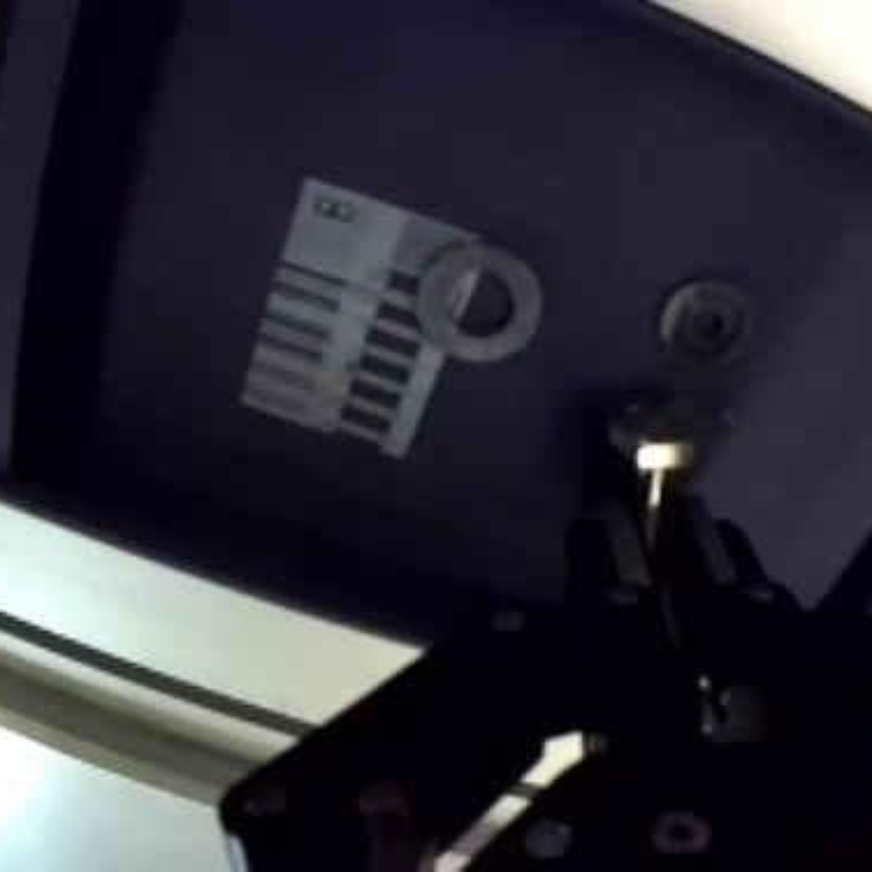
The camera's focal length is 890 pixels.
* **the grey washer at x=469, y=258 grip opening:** 2.3 centimeters.
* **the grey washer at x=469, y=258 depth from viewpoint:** 15.8 centimeters.
